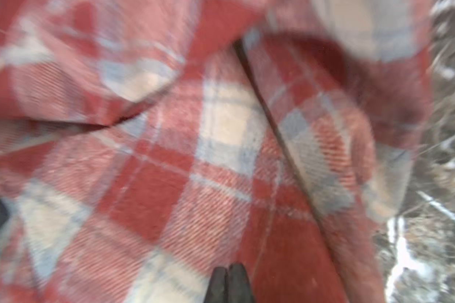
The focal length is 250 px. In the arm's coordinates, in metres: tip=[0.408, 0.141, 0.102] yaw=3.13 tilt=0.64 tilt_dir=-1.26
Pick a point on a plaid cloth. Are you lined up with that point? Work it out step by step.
Plaid cloth: pixel (72, 95)
Where the gripper would land if lowered vertically: (235, 263)
Offset right in the picture ≈ -0.102 m
Offset up in the picture ≈ 0.082 m
Picture right, in the arm's axes = (cos(yaw), sin(yaw)) = (cos(3.13), sin(3.13)) = (-1.000, 0.012)
Picture up, in the arm's axes = (-sin(yaw), cos(yaw)) = (-0.012, -1.000)
Move = offset right * picture right + offset up * picture up = -0.102 * (-1.000, 0.012) + 0.082 * (-0.012, -1.000) = (0.101, -0.083) m
Goal = tip + move = (0.408, 0.141) + (0.101, -0.083) = (0.509, 0.058) m
Length of the move = sqrt(0.101^2 + (-0.083)^2) = 0.131 m
Lined up (within 0.02 m)? 0.131 >= 0.02, so no
